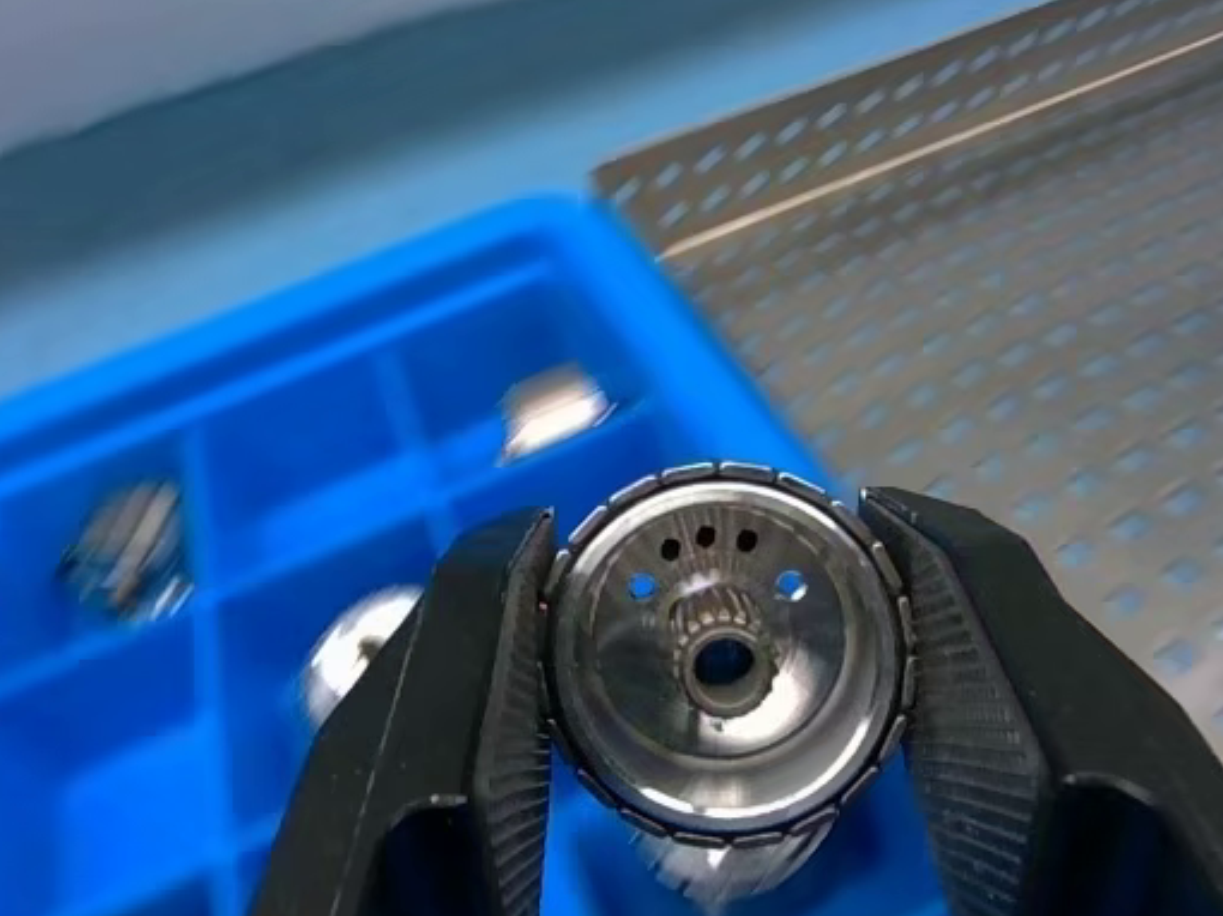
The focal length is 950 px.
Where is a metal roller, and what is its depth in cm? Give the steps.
Position in the image: (730, 646)
Endpoints: (601, 505), (844, 802)
Span in the image = sqrt((844 - 601)^2 + (802 - 505)^2) = 384 px
True span: about 3.6 cm
Depth = focal length * true span / span in the image = 950 * 3.6 / 384 = 8.9 cm
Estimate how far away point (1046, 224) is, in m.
0.29
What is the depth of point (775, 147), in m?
0.31
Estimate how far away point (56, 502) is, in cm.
22.1
